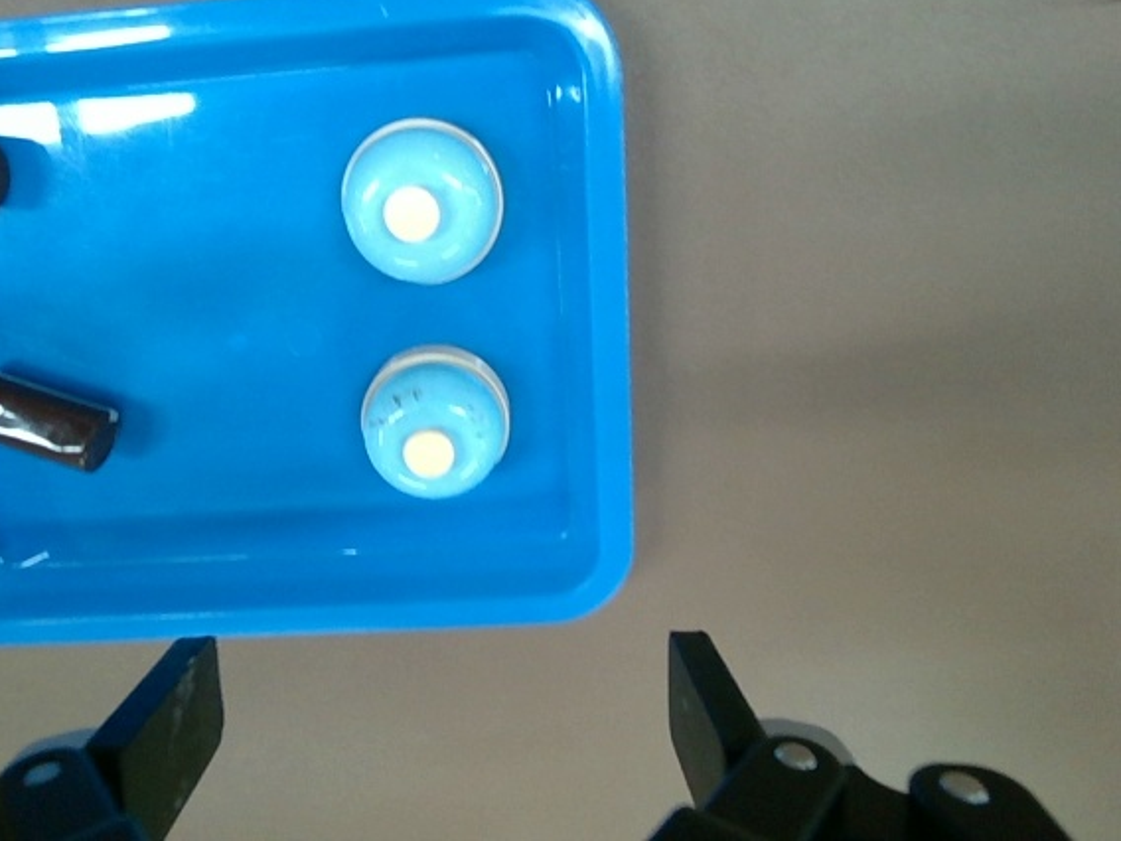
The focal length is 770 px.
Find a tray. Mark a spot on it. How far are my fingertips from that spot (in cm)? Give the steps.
Where the fingertips would meet: at (443, 648), depth: about 16.4 cm
Tray: at (214, 301), depth: about 33.0 cm
Forward = object depth - fingertip depth = 33.0 - 16.4 = 16.6 cm
Right of the fingertips: about -11.0 cm
Down from the fingertips: about -9.0 cm
Total distance = sqrt(forward^2 + right^2 + down^2) = sqrt(16.6^2 + (-11.0)^2 + (-9.0)^2) = 21.9 cm
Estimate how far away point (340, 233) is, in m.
0.32
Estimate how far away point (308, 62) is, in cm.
29.3
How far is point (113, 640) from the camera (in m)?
0.36
